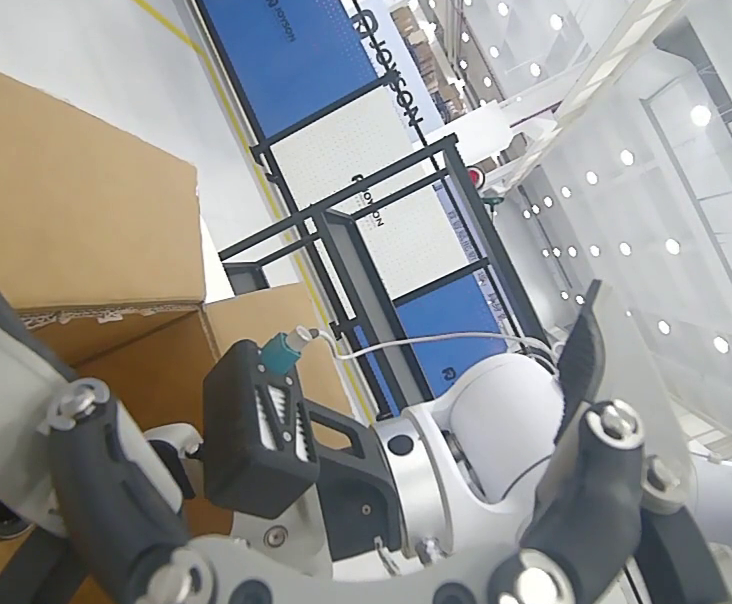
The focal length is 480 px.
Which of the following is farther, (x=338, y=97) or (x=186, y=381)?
(x=338, y=97)

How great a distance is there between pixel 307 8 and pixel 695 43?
3.715 meters

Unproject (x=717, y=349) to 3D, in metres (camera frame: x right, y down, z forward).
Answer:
(4.263, 0.580, 5.787)

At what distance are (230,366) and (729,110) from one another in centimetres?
565.1

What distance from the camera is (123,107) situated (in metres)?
1.934

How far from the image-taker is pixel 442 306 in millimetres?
3153

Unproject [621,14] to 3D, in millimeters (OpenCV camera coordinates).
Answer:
(2469, -2760, 4358)

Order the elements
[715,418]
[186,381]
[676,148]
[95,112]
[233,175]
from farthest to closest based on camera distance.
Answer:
[715,418], [676,148], [233,175], [95,112], [186,381]

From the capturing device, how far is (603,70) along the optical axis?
15.918ft

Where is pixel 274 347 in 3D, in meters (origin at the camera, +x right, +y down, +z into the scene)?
(-0.039, 0.019, 0.205)

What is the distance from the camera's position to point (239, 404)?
0.180 meters

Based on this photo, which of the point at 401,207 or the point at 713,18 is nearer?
the point at 401,207

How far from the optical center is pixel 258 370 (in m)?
0.196

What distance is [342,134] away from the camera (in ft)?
10.151

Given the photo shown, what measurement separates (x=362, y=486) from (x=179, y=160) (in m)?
0.286

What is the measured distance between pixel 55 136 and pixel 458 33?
20.693 ft

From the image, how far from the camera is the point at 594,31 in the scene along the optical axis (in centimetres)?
456.6

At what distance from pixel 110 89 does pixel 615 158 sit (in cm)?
569.1

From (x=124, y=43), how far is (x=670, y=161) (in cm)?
522.9

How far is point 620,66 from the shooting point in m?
4.898

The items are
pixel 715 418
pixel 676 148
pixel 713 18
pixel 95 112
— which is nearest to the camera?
pixel 95 112

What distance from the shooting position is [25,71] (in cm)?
144.6

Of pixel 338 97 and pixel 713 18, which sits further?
pixel 713 18
